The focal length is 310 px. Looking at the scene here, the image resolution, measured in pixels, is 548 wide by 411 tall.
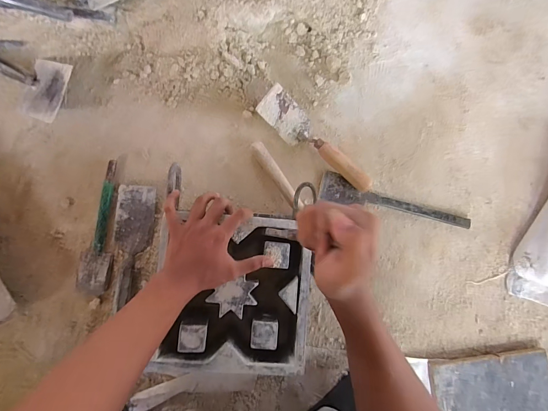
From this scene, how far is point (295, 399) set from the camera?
1.928ft

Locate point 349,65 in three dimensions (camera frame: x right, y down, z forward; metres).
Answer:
(0.163, -0.302, 0.668)

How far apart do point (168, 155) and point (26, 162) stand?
26.5cm

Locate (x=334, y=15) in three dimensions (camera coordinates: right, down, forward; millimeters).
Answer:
(128, -402, 655)

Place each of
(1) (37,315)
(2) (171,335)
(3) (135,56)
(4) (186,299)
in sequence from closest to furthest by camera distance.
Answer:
(4) (186,299)
(2) (171,335)
(1) (37,315)
(3) (135,56)

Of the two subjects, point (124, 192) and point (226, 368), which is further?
point (124, 192)

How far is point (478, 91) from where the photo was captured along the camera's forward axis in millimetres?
686

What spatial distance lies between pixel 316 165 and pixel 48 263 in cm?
53.9

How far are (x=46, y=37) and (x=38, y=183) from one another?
0.291 m

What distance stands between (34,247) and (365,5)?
2.738ft

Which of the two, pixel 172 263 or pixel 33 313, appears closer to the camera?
pixel 172 263

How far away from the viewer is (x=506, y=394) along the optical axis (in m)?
0.613

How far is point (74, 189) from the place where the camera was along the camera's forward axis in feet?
1.923

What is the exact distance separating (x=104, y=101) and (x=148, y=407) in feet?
1.893

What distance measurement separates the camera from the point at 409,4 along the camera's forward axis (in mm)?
709

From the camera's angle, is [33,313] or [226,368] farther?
[33,313]

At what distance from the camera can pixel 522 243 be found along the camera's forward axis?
0.650m

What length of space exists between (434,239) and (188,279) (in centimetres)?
50.1

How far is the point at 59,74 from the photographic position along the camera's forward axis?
1.835 feet

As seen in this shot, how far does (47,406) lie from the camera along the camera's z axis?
0.238 m

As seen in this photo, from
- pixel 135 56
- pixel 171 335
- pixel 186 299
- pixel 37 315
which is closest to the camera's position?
pixel 186 299

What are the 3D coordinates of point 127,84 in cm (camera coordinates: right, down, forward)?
(-29.0, -23.9, 61.3)

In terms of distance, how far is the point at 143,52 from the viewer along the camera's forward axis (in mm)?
611
